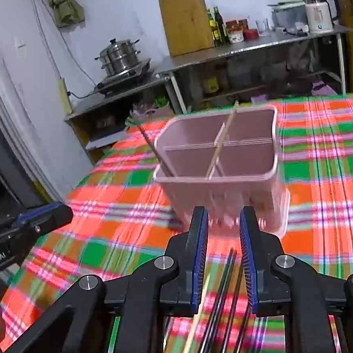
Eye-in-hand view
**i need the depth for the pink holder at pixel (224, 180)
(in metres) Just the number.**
0.253

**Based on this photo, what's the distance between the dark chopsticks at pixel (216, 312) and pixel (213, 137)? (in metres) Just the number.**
0.224

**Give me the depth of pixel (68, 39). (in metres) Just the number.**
1.582

